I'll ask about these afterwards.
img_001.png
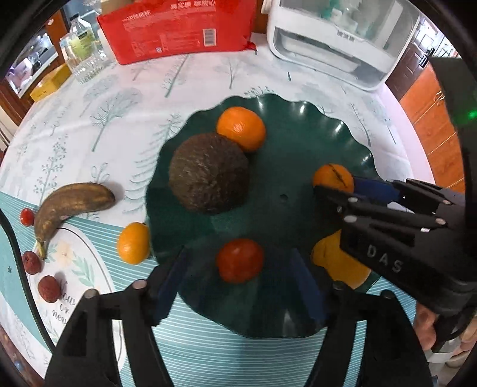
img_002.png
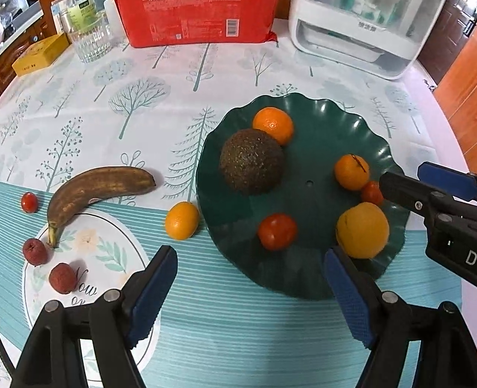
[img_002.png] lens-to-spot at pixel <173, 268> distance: 109 millimeters
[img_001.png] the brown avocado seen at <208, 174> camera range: 113 millimeters
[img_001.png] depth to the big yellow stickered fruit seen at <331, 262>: 112 millimeters
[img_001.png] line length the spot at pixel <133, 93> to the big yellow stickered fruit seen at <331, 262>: 326 millimeters
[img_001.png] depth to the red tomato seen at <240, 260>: 121 millimeters
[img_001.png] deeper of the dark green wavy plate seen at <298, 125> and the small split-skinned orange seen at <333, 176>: The dark green wavy plate
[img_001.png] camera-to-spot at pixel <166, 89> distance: 218 millimeters
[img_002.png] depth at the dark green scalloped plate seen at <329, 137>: 266 millimeters
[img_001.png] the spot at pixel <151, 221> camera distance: 132 millimeters
